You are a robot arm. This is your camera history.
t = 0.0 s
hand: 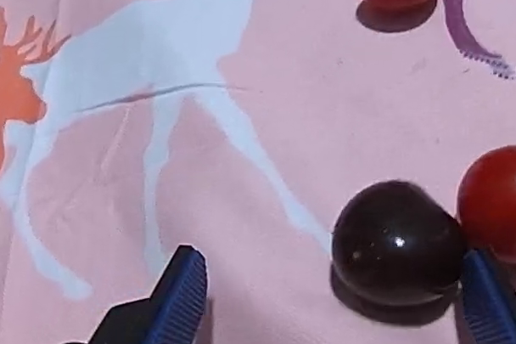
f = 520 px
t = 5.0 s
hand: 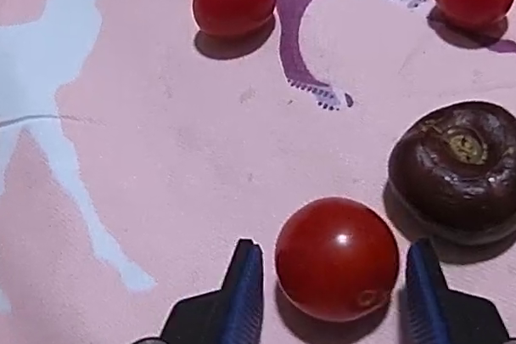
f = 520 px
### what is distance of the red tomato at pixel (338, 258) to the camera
about 11.3 cm

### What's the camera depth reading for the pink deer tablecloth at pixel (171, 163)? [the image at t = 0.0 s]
about 16.6 cm

